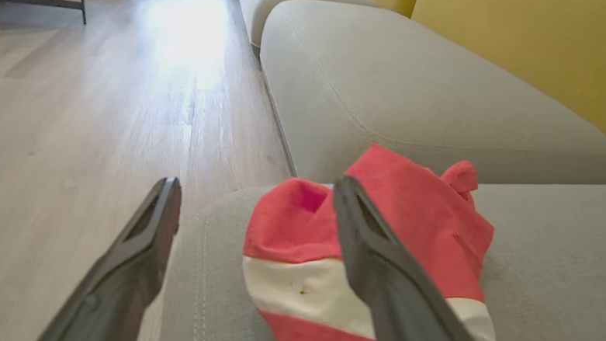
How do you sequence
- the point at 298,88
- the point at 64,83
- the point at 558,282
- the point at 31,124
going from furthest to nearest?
1. the point at 64,83
2. the point at 31,124
3. the point at 298,88
4. the point at 558,282

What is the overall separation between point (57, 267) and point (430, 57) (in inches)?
37.59

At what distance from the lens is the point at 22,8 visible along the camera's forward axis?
201.4 cm

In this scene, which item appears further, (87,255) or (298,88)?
(298,88)

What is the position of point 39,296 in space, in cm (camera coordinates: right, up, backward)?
(-47.0, -22.7, -65.7)

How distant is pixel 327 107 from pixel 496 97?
0.35 metres

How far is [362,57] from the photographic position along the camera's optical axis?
914 mm

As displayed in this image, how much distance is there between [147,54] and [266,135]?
86.6cm

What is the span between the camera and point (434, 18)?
57.51 inches

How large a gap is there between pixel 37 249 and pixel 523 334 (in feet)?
2.65

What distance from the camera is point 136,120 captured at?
119.8cm

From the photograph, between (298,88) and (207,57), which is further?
(207,57)

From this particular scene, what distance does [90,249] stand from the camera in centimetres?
75.8

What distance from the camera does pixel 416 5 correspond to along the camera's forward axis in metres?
1.60

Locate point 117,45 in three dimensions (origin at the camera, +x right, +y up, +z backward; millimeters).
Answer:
(-908, 609, -1741)

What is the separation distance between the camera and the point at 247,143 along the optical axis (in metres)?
1.19

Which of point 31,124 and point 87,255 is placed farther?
point 31,124

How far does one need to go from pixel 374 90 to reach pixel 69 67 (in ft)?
4.38

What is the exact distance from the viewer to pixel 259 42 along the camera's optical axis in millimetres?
1681

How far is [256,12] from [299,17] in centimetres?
51.9

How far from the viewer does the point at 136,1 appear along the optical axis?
99.34 inches

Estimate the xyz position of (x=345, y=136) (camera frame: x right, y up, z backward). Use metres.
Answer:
(0.071, 0.059, -0.670)

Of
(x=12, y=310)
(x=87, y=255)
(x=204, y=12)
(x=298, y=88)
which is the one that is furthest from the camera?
(x=204, y=12)
